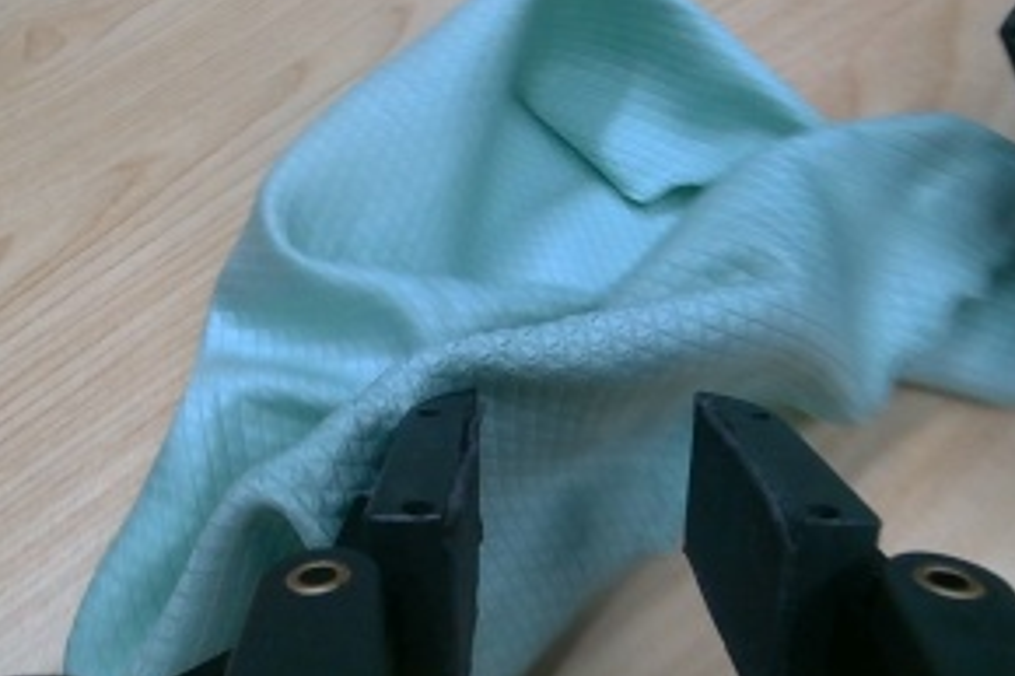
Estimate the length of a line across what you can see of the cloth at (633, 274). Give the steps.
Physical span ≈ 15.1 cm
Opposite edges: (107, 553), (936, 114)
Span in pixels = √((936 − 107)² + (553 − 114)²) = 938 px
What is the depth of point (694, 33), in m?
0.155
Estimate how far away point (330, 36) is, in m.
0.202
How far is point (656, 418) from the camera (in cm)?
10.5
